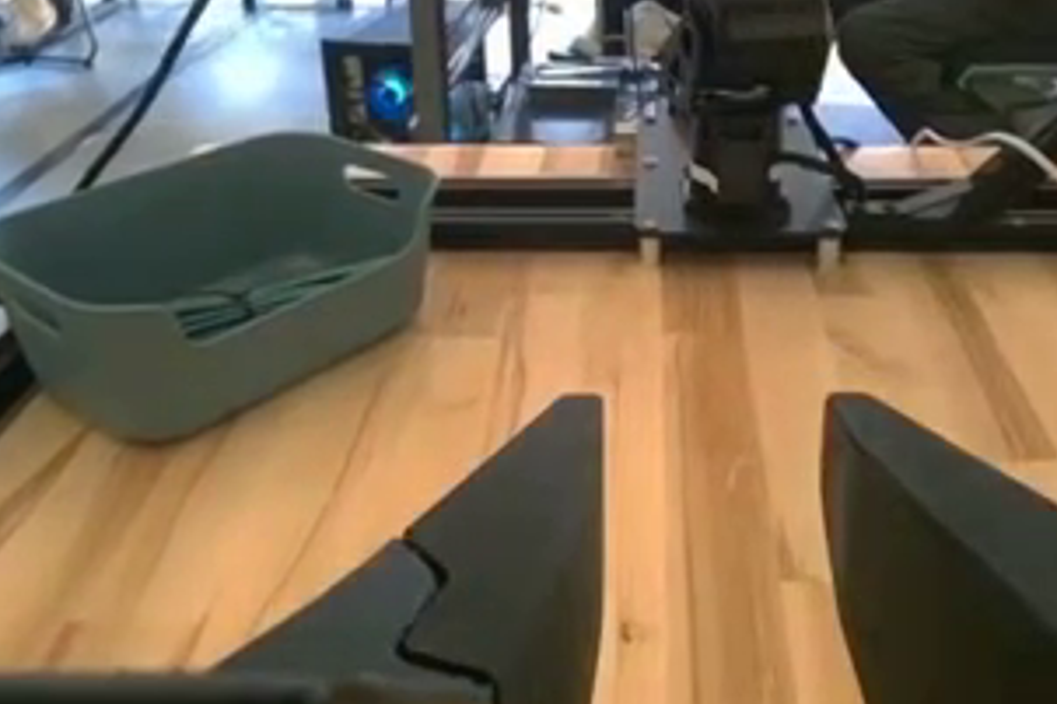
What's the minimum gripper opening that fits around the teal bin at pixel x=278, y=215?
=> 20.8 centimetres
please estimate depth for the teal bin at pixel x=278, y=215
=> 66.8 centimetres
